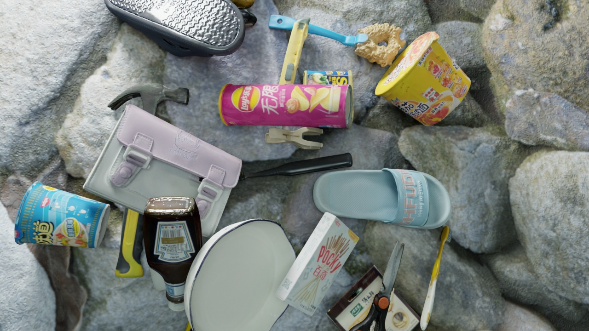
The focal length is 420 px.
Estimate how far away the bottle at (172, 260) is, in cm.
62.1
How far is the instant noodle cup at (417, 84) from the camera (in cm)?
73.6
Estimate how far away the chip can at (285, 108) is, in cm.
68.5
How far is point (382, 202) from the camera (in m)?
0.688
